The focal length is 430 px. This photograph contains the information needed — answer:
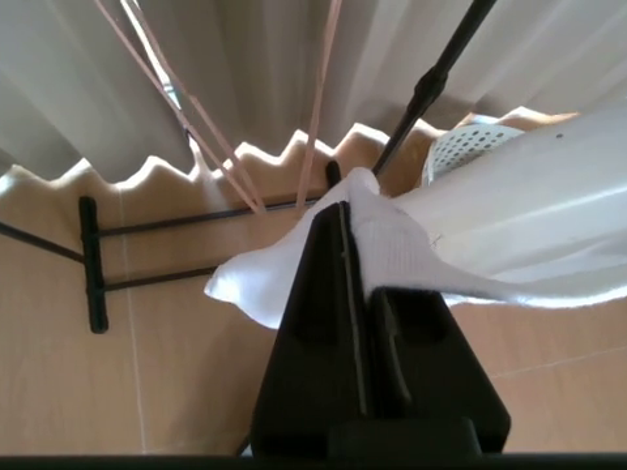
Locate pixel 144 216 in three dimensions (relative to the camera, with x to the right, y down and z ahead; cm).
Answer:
(-52.3, -5.9, 132.8)

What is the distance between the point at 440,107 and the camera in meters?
1.312

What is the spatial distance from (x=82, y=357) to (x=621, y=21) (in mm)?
1634

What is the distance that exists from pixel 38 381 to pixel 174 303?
41.7 cm

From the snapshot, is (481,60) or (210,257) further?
(210,257)

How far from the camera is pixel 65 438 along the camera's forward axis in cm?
116.8

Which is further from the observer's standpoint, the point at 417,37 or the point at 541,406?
the point at 541,406

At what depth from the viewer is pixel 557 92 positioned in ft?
4.320

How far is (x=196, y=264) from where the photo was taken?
51.31 inches

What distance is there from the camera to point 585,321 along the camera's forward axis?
1.384m

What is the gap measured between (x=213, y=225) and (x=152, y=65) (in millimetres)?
575

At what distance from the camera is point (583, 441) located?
4.201 ft

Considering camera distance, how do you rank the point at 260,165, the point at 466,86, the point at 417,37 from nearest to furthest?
the point at 417,37 < the point at 466,86 < the point at 260,165

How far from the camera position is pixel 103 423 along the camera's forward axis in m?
1.184

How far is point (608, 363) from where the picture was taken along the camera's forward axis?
1.353m

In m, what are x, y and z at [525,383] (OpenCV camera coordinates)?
(0.663, 0.464, 1.312)

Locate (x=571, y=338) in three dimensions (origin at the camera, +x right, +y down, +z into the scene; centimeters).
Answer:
(84.1, 33.9, 136.4)

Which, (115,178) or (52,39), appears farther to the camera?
(115,178)

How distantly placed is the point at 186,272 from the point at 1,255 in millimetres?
541

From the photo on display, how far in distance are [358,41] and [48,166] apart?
3.108 ft

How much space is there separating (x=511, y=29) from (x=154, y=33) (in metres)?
0.757

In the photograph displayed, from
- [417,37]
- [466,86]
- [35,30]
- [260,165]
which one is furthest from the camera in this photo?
[260,165]

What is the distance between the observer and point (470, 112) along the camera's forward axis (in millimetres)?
1346
